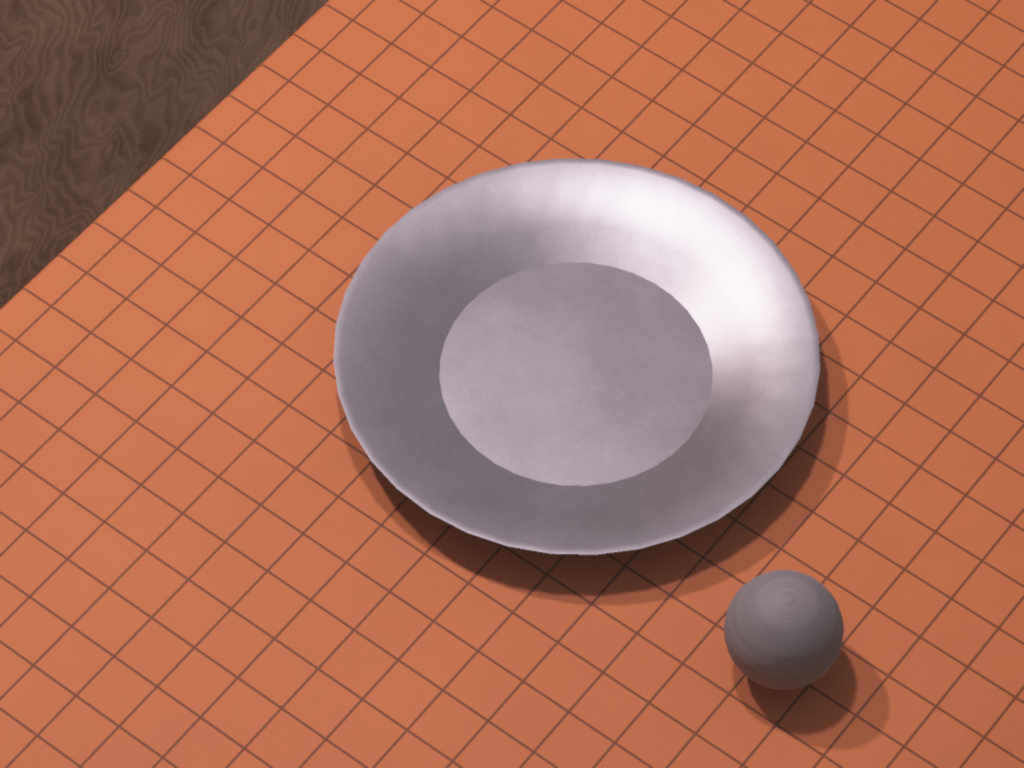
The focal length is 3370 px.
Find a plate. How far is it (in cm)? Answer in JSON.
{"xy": [576, 356], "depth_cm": 129.6}
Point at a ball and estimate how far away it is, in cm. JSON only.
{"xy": [783, 629], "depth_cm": 118.5}
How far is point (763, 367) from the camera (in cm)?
128.3
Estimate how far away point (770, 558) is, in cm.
124.9
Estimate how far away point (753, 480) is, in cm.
124.6
